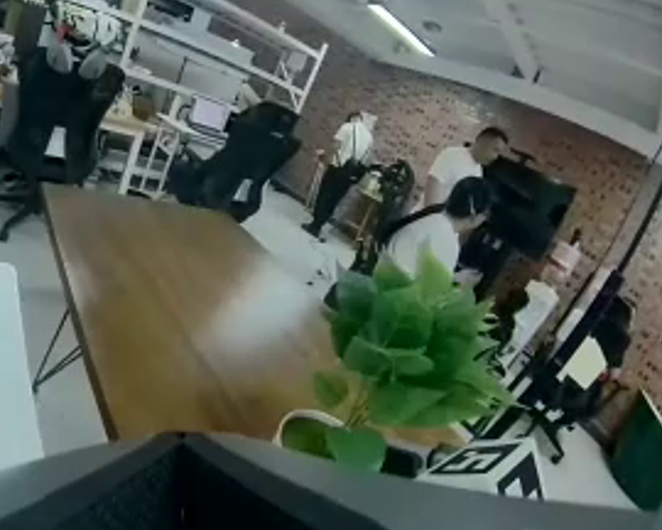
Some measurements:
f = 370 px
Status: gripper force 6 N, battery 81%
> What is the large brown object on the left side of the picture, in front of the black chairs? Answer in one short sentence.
It is a wooden table.
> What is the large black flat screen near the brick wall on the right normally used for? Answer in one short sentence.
It is normally used for showing videos or other images.
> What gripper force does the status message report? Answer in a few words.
6 N
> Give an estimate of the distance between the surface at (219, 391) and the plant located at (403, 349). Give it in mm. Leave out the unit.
282
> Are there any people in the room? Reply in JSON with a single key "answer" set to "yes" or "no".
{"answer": "yes"}
